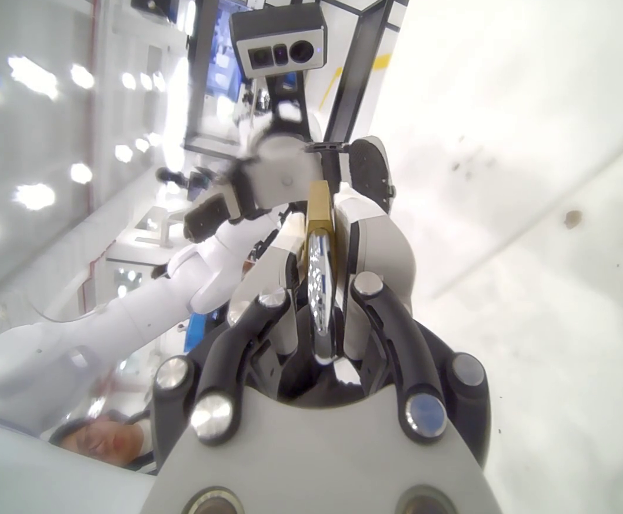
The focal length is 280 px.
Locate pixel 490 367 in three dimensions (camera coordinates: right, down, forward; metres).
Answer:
(0.157, 0.097, 0.248)

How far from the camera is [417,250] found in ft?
1.182

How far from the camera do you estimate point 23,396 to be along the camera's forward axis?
13.61 inches

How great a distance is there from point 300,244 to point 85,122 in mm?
5304

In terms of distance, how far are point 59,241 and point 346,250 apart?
17.302 feet

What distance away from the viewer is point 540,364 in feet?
0.677

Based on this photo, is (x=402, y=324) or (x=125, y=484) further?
(x=125, y=484)

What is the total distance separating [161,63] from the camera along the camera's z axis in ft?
13.888

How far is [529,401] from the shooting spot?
0.695 ft

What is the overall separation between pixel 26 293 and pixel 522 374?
15.321ft

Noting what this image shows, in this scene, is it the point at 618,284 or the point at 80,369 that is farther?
the point at 80,369

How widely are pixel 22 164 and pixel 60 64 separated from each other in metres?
1.332

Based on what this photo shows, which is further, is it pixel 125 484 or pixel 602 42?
pixel 125 484

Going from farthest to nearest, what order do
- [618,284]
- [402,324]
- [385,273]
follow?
1. [618,284]
2. [385,273]
3. [402,324]

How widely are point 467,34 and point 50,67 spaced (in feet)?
15.541

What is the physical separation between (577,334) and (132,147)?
6.023m

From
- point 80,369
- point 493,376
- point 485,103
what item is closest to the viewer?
point 493,376

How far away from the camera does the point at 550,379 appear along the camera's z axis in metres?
0.199

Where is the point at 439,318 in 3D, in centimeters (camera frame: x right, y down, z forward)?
(14.0, 6.7, 31.3)

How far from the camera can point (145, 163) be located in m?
5.102

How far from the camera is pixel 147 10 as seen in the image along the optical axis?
316.5 centimetres

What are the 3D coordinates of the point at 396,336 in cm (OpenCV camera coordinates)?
(2.2, 2.0, 7.6)

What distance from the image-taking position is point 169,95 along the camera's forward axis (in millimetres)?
4561
